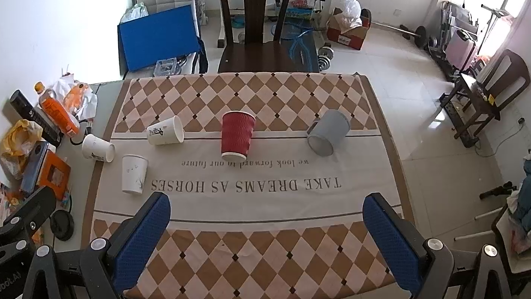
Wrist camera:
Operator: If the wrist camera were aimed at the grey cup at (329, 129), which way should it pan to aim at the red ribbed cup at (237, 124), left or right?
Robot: Left.
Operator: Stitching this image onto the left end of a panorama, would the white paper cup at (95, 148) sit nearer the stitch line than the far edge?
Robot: No.
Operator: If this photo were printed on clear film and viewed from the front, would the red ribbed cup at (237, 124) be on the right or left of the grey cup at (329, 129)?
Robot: Left.
